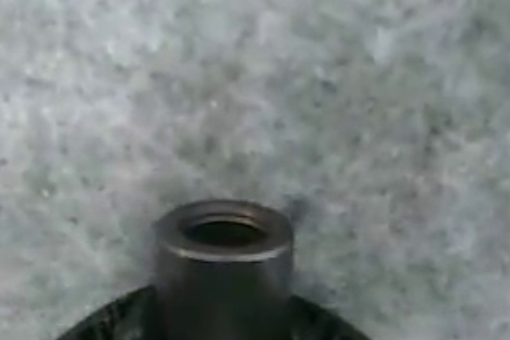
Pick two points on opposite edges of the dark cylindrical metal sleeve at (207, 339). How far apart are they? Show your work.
Physical size: about 1.8 cm
Edge pixels: (161, 339), (289, 339)
Size in the image = 289 - 161 = 128 px
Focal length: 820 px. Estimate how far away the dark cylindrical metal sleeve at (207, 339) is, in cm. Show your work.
Depth = focal length * physical size / size in the image = 820 * 1.8 / 128 = 11.5 cm
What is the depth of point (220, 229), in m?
0.12
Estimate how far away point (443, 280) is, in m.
0.12
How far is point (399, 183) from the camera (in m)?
0.12
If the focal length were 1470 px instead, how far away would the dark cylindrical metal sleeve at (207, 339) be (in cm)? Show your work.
Depth = focal length * physical size / size in the image = 1470 * 1.8 / 128 = 20.7 cm
